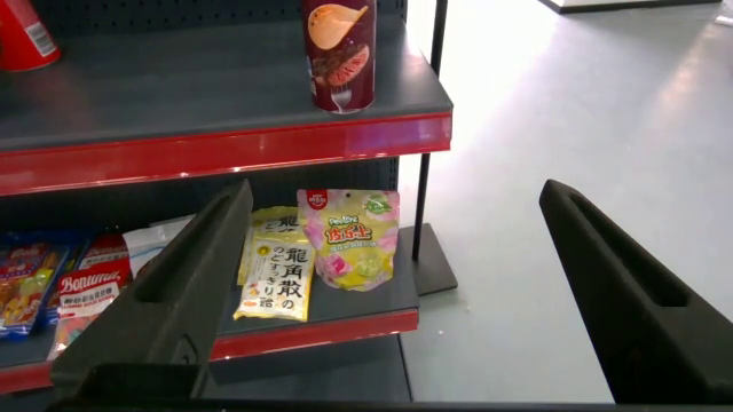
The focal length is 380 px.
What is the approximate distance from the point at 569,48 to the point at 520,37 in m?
0.357

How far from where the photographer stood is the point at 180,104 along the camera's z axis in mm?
404

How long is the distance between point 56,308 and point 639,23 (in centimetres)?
399.1

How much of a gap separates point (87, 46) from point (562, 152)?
197.0 centimetres

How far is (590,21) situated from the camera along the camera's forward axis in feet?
10.008

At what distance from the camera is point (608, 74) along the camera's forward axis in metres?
2.454

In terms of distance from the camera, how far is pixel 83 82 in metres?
0.448

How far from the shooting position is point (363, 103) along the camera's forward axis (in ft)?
1.255

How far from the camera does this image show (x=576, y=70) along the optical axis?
2495 millimetres

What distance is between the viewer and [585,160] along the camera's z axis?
1.876 m

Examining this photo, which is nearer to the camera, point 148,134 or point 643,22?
point 148,134

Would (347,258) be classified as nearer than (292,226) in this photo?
Yes

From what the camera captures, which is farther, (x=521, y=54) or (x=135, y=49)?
(x=521, y=54)

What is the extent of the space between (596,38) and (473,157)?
1835 millimetres

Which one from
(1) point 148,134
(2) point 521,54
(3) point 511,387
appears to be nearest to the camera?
(1) point 148,134

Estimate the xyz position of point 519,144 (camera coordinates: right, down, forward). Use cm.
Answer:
(80.0, -31.6, 195.8)

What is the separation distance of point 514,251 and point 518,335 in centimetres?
35.9

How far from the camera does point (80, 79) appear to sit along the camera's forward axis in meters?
0.456

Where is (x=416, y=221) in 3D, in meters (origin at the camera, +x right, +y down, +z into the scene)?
(0.173, 0.054, 1.284)

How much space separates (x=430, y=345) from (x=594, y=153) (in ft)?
4.525

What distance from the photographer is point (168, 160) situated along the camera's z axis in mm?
369

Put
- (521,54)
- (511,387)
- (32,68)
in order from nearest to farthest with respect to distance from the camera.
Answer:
(32,68) → (511,387) → (521,54)

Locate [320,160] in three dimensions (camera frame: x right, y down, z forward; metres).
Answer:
(-0.047, -0.046, 0.389)
